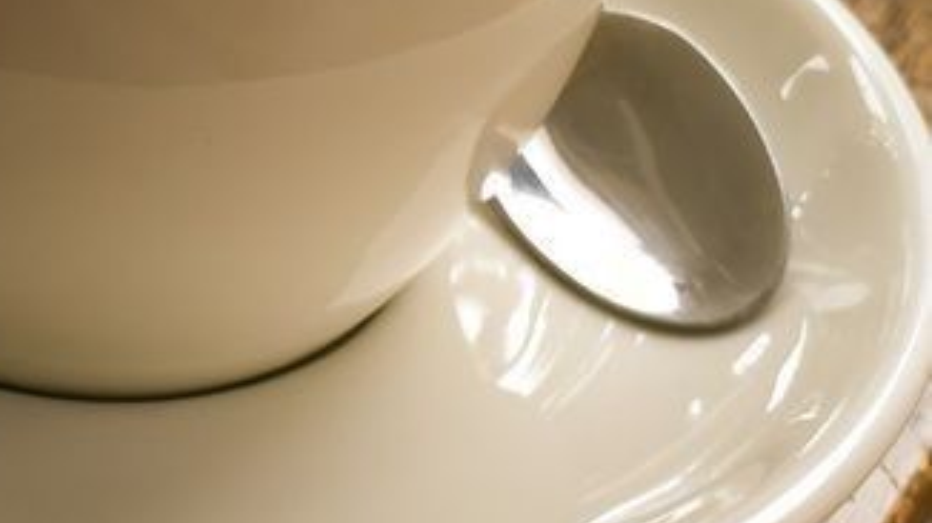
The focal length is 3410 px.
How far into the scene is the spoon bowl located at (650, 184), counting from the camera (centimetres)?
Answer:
34.0
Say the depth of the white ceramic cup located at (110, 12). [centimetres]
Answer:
28.9
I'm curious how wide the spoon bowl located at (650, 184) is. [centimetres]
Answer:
3.0
